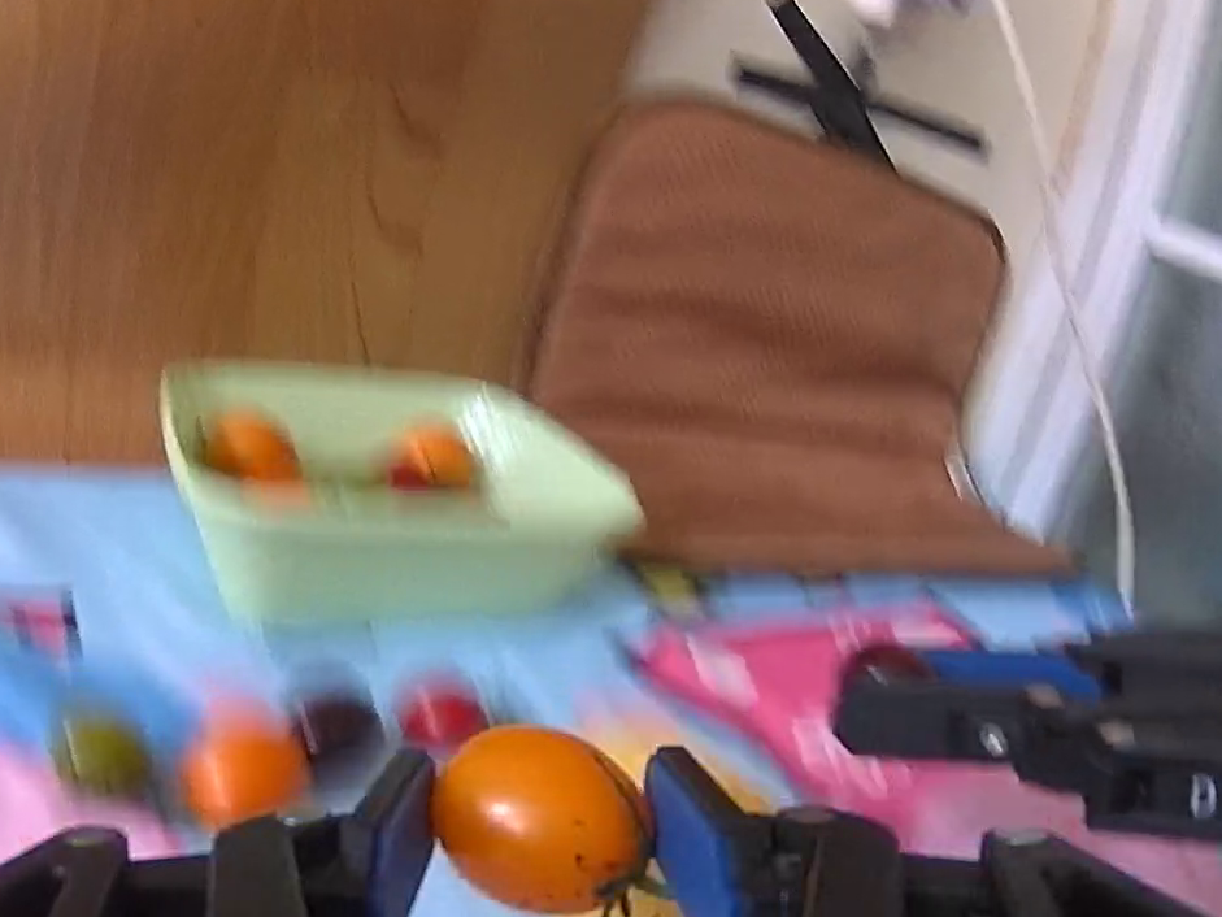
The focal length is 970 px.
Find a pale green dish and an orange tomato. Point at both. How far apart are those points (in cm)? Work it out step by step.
Pale green dish: pixel (339, 552), depth ≈ 31.5 cm
Orange tomato: pixel (534, 817), depth ≈ 13.9 cm
Gap across the image ≈ 7.8 cm
Depth gap = 31.5 - 13.9 = 17.6 cm
Total distance = √(gap across the image² + depth gap²) = √(7.8² + 17.6²) = 19.3 cm
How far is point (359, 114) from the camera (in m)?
0.434
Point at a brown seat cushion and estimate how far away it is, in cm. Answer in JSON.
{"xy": [765, 318], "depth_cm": 57.9}
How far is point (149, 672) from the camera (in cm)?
28.9
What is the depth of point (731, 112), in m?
0.513
